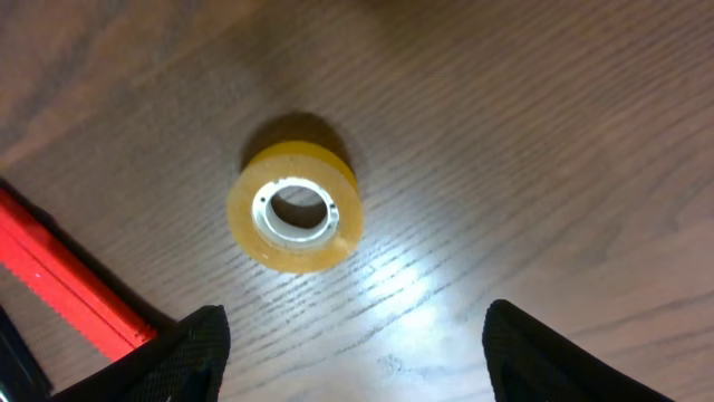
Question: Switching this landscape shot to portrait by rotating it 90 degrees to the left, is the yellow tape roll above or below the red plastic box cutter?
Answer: above

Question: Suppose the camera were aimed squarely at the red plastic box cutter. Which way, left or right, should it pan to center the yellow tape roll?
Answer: right

